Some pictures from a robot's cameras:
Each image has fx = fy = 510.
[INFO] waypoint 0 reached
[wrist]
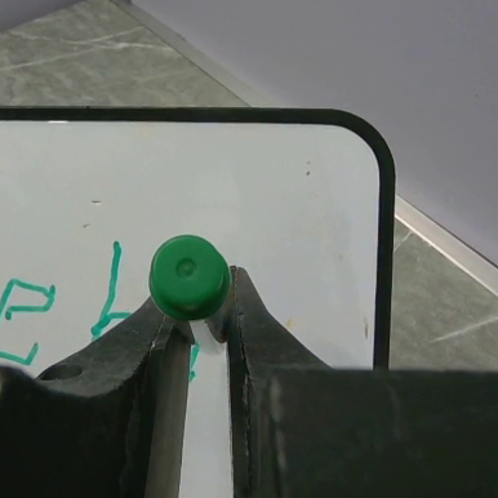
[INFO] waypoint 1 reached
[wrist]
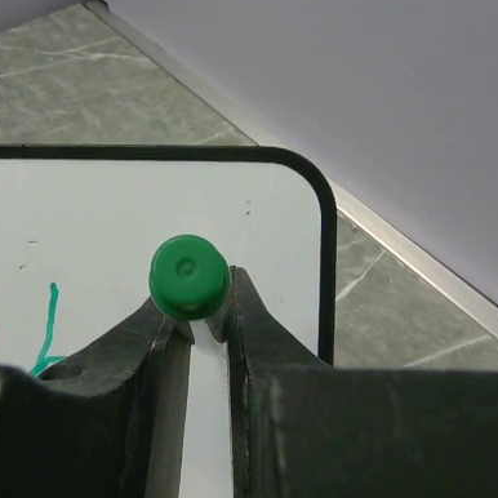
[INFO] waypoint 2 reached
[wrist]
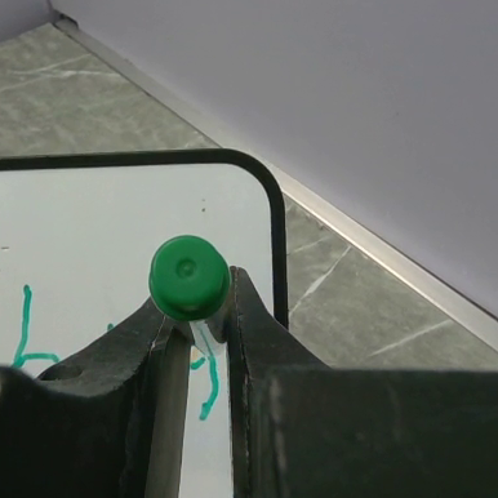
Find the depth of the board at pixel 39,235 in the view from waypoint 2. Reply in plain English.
Maybe 20.9 cm.

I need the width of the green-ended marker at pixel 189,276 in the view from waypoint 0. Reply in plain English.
I'd say 1.5 cm.

